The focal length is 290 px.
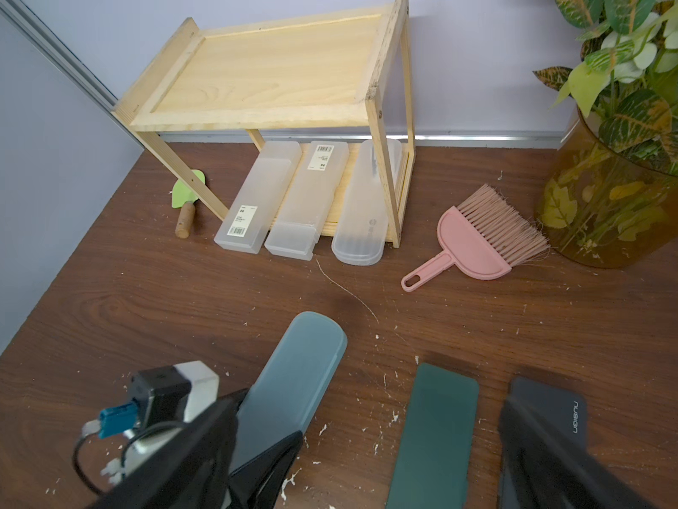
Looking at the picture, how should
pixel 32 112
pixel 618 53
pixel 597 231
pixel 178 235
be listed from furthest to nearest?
pixel 32 112 → pixel 178 235 → pixel 597 231 → pixel 618 53

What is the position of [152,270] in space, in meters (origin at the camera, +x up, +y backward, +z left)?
(-0.029, -0.561, 0.349)

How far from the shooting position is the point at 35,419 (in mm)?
474

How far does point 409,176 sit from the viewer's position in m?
0.484

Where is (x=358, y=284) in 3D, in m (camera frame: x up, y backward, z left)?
(-0.042, -0.428, -0.031)

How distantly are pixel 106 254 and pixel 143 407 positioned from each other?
559mm

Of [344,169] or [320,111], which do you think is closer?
[320,111]

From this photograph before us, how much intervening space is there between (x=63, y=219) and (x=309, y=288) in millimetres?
594

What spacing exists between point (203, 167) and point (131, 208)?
179 mm

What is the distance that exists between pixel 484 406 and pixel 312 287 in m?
0.271

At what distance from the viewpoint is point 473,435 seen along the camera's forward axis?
1.002 ft

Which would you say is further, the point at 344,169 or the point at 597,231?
the point at 344,169

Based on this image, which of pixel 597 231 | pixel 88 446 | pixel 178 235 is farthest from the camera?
pixel 178 235

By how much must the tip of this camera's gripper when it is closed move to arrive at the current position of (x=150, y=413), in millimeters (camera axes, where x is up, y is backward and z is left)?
(-44, -96, 127)

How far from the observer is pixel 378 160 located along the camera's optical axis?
301 millimetres

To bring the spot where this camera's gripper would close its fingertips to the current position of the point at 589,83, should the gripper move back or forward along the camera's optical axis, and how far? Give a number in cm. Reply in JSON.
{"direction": "forward", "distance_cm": 11.1}

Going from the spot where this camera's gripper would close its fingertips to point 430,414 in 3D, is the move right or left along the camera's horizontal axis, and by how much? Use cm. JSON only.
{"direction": "right", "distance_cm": 9.4}

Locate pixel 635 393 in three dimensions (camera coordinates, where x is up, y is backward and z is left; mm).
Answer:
(-138, -283, -317)

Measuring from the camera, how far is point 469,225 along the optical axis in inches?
16.24

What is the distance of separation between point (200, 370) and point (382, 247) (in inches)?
10.55

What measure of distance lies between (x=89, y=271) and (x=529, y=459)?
2.520 feet

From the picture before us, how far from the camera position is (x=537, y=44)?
0.366 meters

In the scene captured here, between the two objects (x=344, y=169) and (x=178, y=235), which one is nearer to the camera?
(x=344, y=169)

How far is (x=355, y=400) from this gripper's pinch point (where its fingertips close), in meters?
0.284

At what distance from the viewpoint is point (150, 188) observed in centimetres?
69.4

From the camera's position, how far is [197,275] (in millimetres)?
525

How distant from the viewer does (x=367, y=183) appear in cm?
46.0
